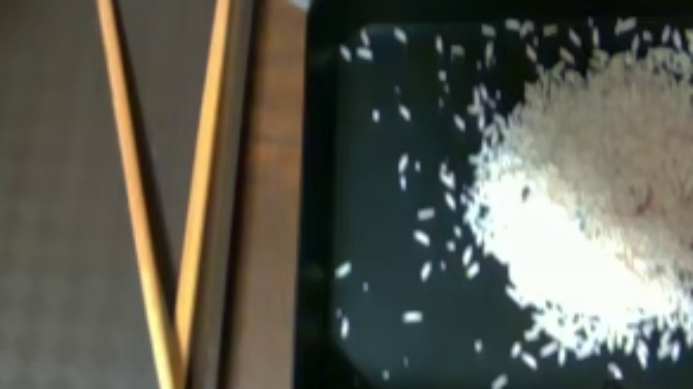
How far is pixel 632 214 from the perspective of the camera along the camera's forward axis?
0.316 meters

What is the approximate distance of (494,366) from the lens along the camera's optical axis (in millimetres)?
308

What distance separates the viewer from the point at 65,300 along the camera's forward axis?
322 mm

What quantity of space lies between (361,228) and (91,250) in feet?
0.385

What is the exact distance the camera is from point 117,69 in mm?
341

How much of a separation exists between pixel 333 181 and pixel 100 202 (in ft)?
0.338

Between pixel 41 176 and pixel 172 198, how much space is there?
64 mm

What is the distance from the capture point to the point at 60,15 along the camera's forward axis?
0.352m

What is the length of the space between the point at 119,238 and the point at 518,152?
0.169 m

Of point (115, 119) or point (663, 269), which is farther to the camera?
point (115, 119)

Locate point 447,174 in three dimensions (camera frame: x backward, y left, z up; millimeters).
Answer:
(-325, -39, 8)

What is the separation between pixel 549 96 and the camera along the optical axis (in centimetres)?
32.9

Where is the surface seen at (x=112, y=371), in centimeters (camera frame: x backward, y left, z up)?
(-31.5, 9.8, -7.5)

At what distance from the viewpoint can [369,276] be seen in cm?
31.8

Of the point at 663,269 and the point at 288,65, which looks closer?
the point at 663,269

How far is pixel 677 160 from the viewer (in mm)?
320

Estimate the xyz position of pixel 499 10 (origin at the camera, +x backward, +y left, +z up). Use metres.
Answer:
(-0.332, -0.061, 0.076)

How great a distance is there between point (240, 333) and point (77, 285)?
76 mm

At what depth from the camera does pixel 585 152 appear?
0.323 meters

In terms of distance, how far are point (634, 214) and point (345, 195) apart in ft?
0.356
